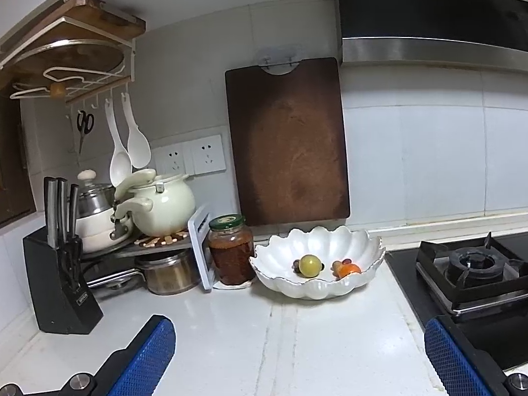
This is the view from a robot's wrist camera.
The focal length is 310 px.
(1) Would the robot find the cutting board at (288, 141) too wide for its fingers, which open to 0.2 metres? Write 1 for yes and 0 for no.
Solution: 1
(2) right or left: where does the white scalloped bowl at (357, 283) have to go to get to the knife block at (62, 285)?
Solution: left
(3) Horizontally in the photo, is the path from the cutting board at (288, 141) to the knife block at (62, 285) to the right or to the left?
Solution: left
